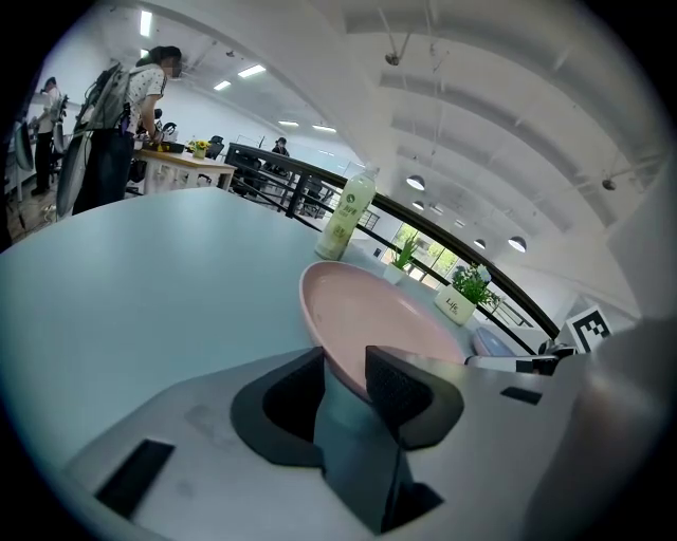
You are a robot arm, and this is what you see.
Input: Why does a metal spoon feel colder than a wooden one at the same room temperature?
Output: Metal conducts heat away from your hand faster than wood does.
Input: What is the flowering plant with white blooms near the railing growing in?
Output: A white pot with writing on it
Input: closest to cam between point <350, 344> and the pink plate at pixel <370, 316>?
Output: Point <350, 344>, by the look of it.
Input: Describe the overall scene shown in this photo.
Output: A black-fingered gripper is at a pale table in a bright, white indoor space, with a pink plate at its fingertips. A bottle, potted plants and other items stand beyond it near a dark railing. In the background, people are in what looks like an office or workshop area.
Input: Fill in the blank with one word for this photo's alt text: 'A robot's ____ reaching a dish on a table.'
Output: Gripper
